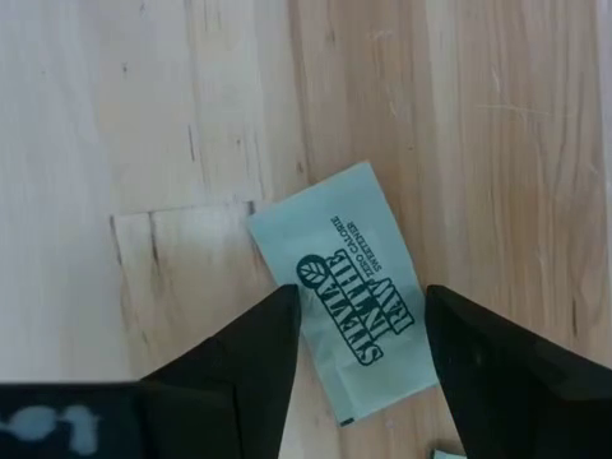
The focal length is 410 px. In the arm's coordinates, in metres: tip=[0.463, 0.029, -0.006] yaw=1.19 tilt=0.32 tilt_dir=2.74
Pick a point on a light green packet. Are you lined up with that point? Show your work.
Light green packet: at (328, 237)
Where the gripper would land: (365, 305)
Offset right in the picture ≈ -0.011 m
Offset up in the picture ≈ 0.018 m
Picture right, in the arm's axes = (cos(yaw), sin(yaw)) = (cos(1.19), sin(1.19)) = (0.372, 0.928)
Picture up, in the arm's axes = (-sin(yaw), cos(yaw)) = (-0.928, 0.372)
Move = offset right × picture right + offset up × picture up = -0.011 × (0.372, 0.928) + 0.018 × (-0.928, 0.372) = (-0.021, -0.004) m
New position = tip + move = (0.463, 0.029) + (-0.021, -0.004) = (0.442, 0.025) m
Length of the move = √((-0.021)² + (-0.004)²) = 0.021 m
Lined up (within 0.02 m)? 0.021 ≥ 0.02, so no
